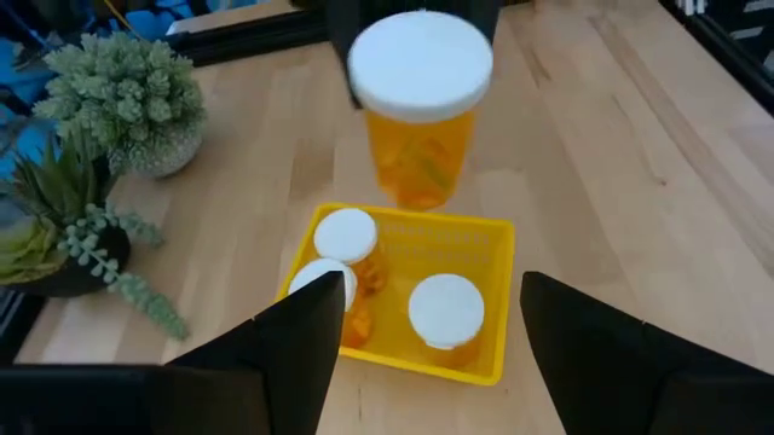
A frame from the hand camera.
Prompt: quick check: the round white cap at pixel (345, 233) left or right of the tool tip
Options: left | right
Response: left

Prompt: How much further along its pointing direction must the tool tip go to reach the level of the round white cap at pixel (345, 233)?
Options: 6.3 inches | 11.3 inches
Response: 6.3 inches

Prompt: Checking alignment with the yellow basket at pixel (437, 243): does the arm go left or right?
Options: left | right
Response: right

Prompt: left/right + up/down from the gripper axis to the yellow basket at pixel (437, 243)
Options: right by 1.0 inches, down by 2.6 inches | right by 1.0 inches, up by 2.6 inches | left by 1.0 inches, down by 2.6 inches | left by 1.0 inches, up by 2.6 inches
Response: right by 1.0 inches, down by 2.6 inches

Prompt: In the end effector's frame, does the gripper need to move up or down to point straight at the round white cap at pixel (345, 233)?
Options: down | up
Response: down

